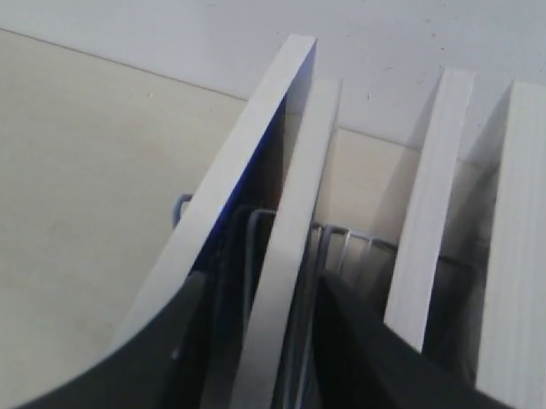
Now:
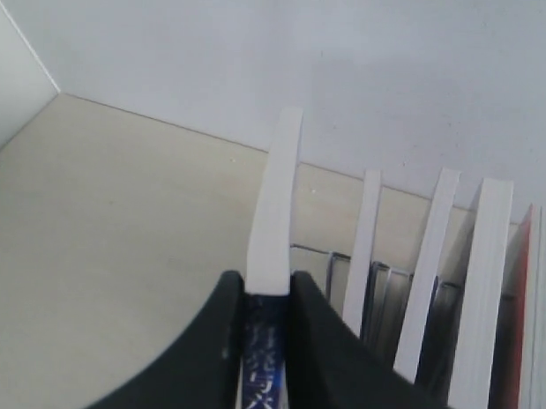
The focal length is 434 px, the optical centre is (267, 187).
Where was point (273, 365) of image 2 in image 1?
moved
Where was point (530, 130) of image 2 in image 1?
[545, 36]
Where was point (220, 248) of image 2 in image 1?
[129, 209]
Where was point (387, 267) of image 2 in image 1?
[345, 230]
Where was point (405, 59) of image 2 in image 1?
out of view
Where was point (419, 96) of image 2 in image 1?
out of view
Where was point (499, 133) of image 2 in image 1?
[501, 43]
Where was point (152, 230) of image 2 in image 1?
[37, 187]
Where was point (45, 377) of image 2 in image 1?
out of view
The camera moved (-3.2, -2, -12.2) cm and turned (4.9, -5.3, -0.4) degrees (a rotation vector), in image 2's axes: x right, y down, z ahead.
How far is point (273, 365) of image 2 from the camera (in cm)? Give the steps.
Match in image 1: it moved, so can't triangulate
Estimated depth: about 10.4 cm
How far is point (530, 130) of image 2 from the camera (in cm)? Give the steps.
Match in image 1: (545, 36)
Lens distortion: small
With the camera's turn undone = (545, 36) rotated by (-4.9, 5.3, 0.4) degrees = (598, 70)
Parallax in x = 598 - 530 = 68 px
Pixels from centre = 598 - 267 = 331 px
Depth = (focal length * move right - pixels from centre * move ahead) / parallax = (434 * (-3.2) - 331 * (-12.2)) / 68 = (-1388.8 - (-4038.2)) / 68 = 2649.4 / 68 = 39.0 cm
